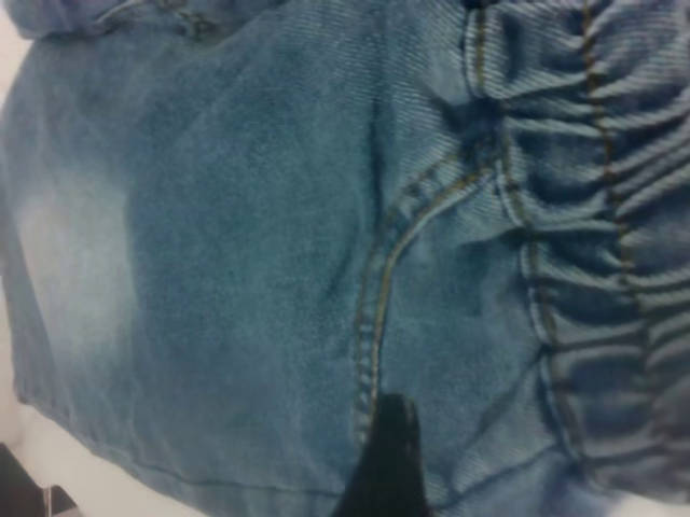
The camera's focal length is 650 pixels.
> I'm trying to figure out how much farther back the point at (45, 473) is than the point at (83, 28). Any idea in cm? Leave out the unit.
17.4
> Find the distance between the point at (464, 38) and the camera. Give it in cm. Leave out the unit.
14.5
> From this vantage point, how far off is the point at (682, 238) in cm? Leave out the unit.
12.7
> Any idea how far the point at (464, 38) is from the point at (681, 228) in cm? Leave out the unit.
6.0
